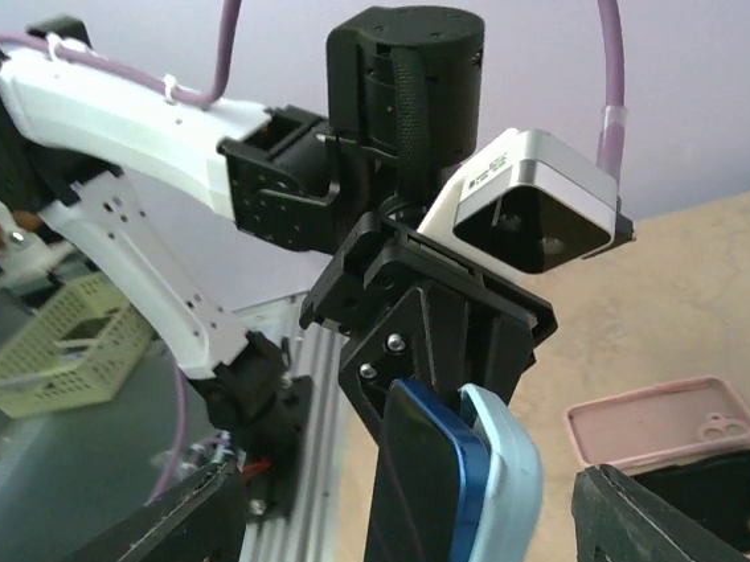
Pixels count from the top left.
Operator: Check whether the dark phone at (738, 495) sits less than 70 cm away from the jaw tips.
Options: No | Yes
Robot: Yes
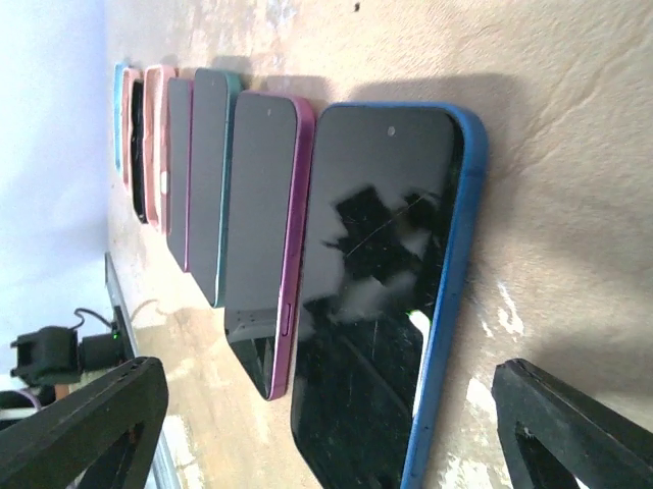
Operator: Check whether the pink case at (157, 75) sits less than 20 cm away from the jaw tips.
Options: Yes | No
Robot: No
